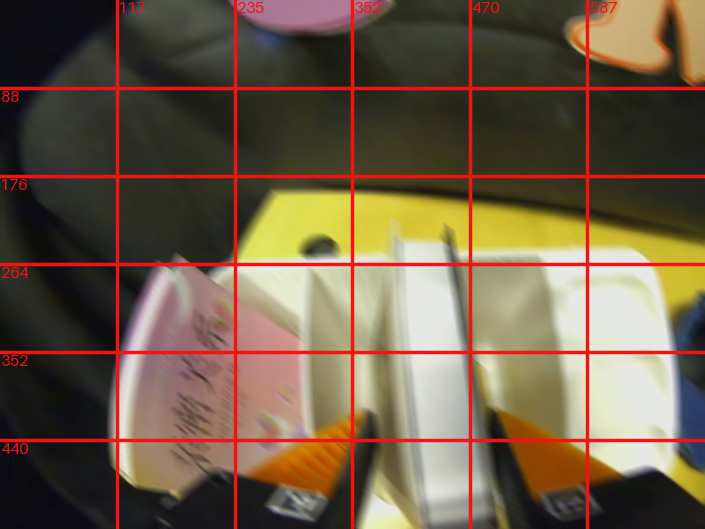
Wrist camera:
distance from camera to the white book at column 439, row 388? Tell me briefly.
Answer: Close to 10.7 cm.
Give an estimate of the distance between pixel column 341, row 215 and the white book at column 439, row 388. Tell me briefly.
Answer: ~39.5 cm
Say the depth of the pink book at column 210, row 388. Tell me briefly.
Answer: Roughly 16.4 cm.
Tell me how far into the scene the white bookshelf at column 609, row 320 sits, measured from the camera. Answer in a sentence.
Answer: The depth is 16.1 cm.
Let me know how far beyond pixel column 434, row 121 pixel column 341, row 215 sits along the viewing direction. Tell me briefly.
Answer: 15.0 cm, approximately.
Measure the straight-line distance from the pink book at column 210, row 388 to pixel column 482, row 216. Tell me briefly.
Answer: Approximately 42.8 cm.
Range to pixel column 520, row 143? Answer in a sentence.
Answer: The depth is 31.7 cm.
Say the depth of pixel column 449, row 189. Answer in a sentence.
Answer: The camera is 43.7 cm from pixel column 449, row 189.
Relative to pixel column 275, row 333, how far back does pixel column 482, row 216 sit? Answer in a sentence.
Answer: Pixel column 482, row 216 is farther by 19.9 cm.
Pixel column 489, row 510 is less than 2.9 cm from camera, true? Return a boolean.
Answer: false
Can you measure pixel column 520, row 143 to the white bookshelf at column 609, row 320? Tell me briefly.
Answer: Somewhere around 26.9 cm.
